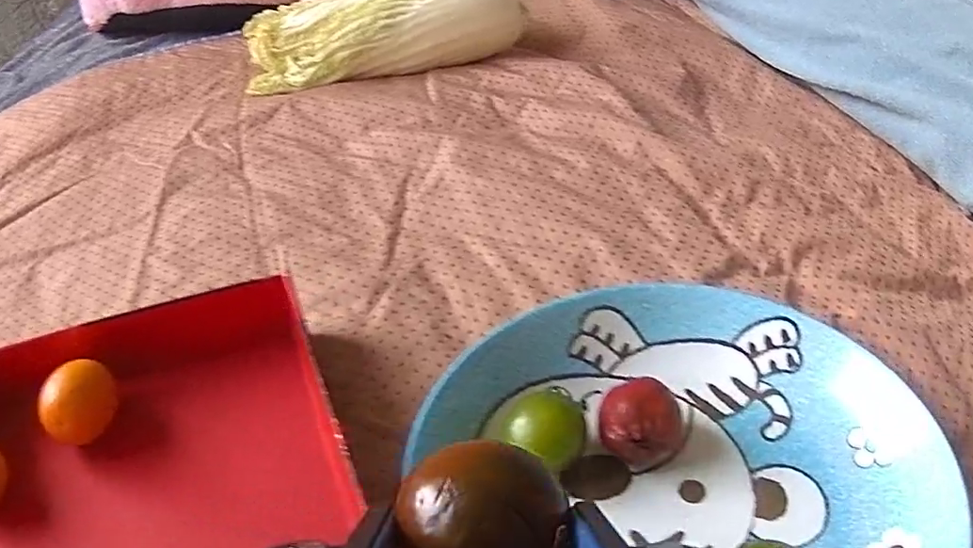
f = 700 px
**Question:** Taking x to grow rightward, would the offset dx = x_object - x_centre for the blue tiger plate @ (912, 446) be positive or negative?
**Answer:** positive

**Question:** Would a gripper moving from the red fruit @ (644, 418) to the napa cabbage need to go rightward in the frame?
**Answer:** no

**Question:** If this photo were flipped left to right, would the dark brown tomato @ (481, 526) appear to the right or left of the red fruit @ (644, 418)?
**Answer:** right

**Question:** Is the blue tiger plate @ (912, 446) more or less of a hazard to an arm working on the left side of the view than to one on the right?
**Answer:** less

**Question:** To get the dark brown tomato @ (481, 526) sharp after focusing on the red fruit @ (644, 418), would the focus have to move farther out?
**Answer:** no

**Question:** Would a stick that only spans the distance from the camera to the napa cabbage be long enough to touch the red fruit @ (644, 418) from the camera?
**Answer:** yes

